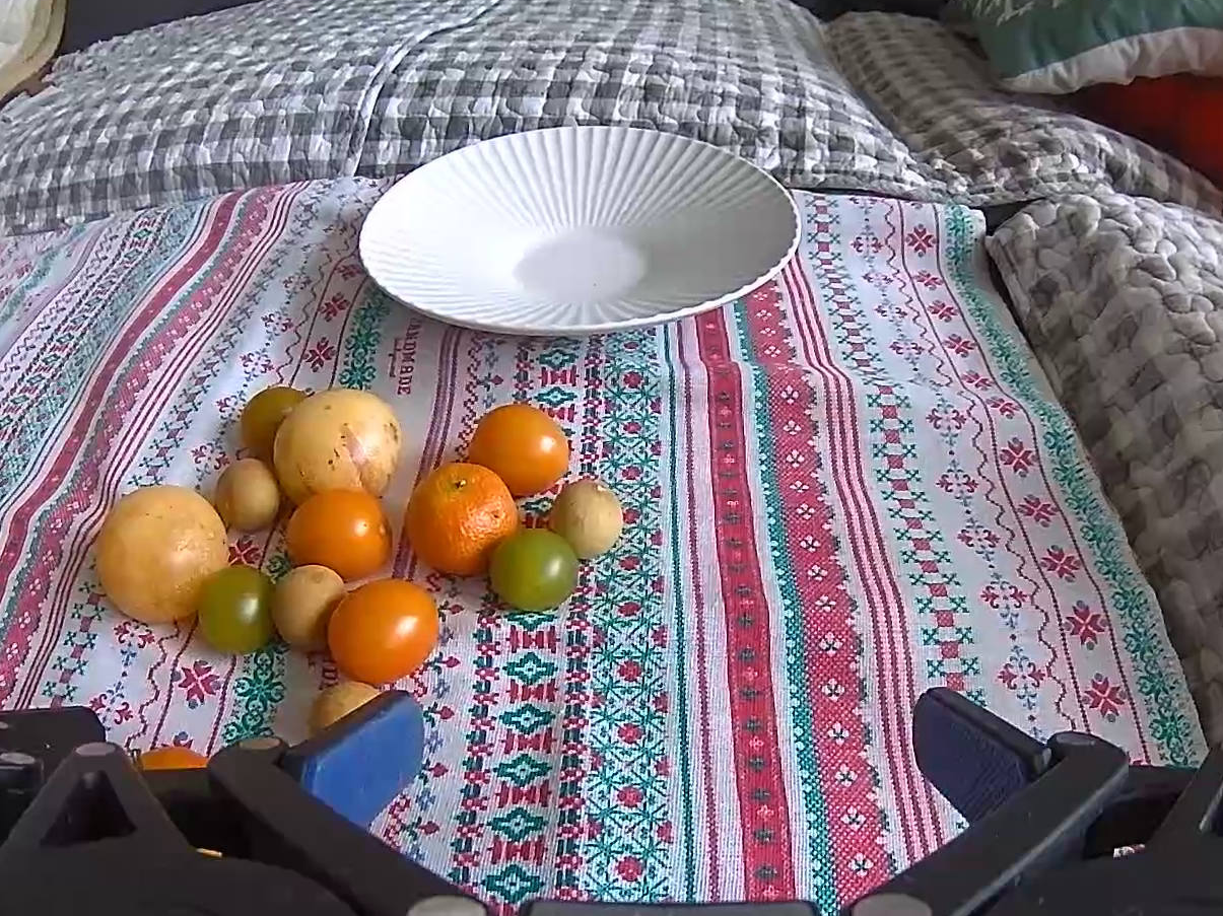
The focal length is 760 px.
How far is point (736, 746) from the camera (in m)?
0.218
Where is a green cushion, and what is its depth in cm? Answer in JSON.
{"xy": [1116, 6], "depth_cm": 38.2}
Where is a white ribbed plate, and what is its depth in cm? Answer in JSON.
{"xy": [547, 230], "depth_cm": 38.9}
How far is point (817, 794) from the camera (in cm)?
20.9
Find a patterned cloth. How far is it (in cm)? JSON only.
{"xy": [868, 510], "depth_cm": 27.8}
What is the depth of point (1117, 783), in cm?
7.3
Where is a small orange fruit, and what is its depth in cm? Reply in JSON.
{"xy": [462, 510], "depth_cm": 23.9}
